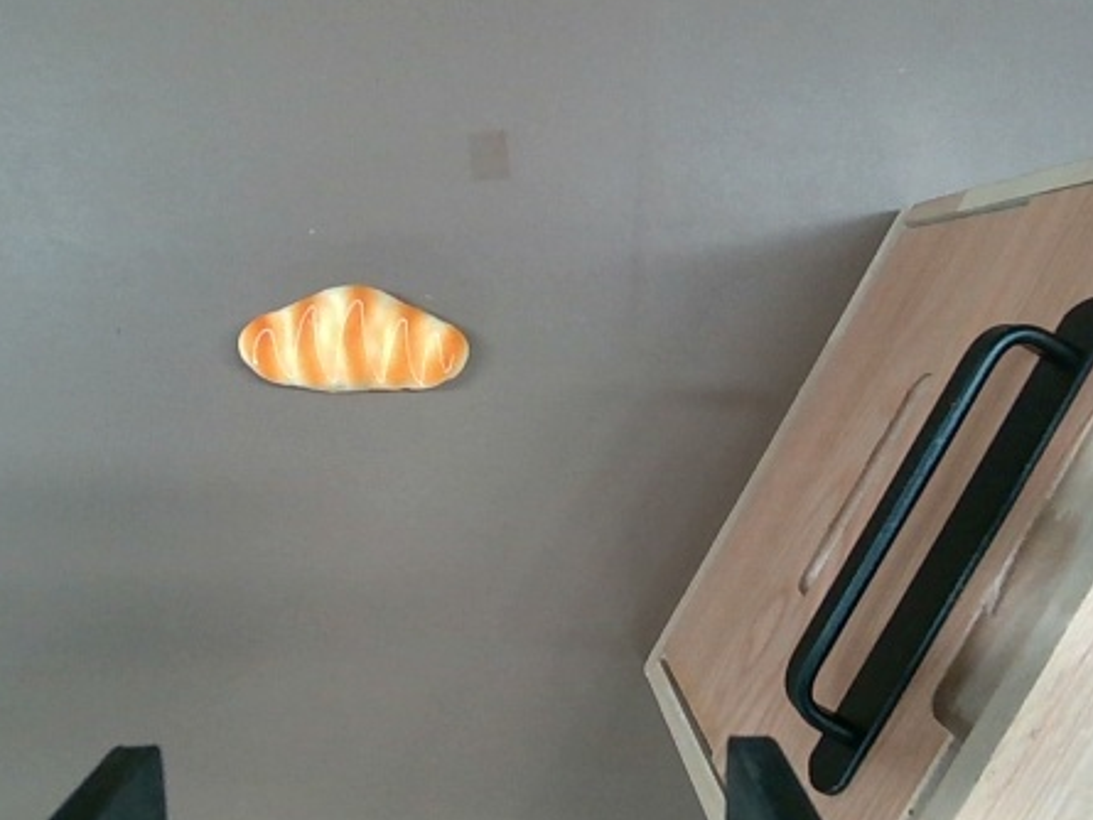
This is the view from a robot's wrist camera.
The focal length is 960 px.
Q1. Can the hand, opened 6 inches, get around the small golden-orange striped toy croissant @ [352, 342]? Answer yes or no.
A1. yes

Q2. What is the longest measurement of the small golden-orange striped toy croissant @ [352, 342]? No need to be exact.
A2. 5 inches

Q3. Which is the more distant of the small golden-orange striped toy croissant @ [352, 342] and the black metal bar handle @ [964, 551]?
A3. the small golden-orange striped toy croissant

